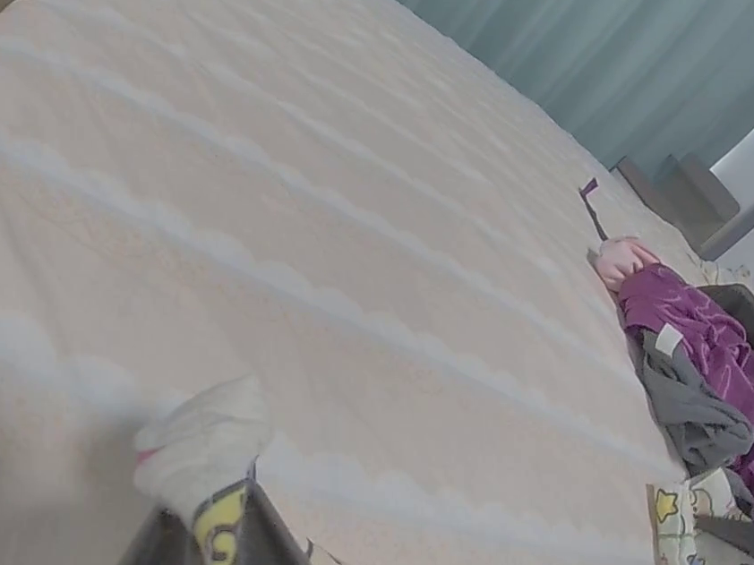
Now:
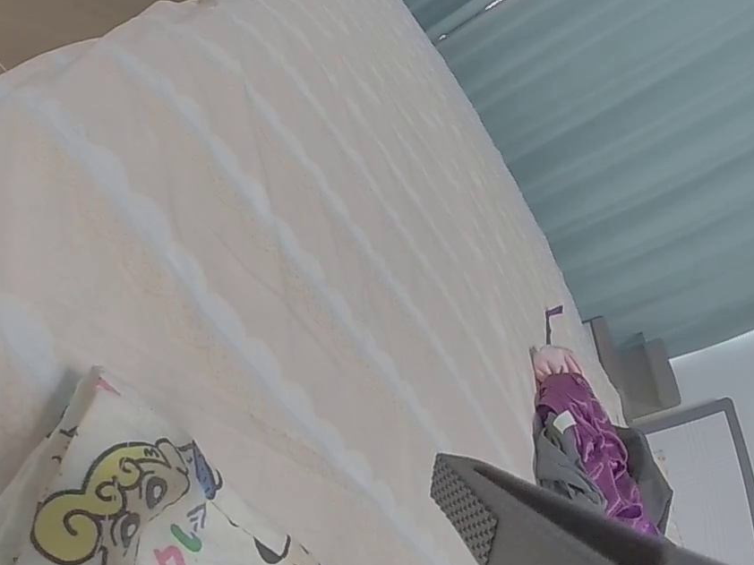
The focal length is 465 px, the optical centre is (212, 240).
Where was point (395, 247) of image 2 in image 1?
[351, 253]
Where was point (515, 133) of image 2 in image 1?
[460, 13]
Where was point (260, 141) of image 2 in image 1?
[21, 221]
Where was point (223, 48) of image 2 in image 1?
out of view
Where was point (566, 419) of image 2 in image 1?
[669, 335]
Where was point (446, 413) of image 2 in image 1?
[519, 469]
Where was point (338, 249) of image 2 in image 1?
[235, 333]
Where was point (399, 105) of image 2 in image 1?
[302, 38]
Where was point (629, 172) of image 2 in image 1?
out of view
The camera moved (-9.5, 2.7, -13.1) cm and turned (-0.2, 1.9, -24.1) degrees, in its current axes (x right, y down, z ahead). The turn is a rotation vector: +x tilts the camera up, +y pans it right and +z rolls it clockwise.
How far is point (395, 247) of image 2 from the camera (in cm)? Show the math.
In image 1: (351, 253)
Lens distortion: too large to triangulate
Depth by eye: about 36.6 cm
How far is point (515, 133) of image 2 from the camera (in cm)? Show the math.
In image 1: (460, 13)
Lens distortion: too large to triangulate
Depth by eye: about 131.2 cm
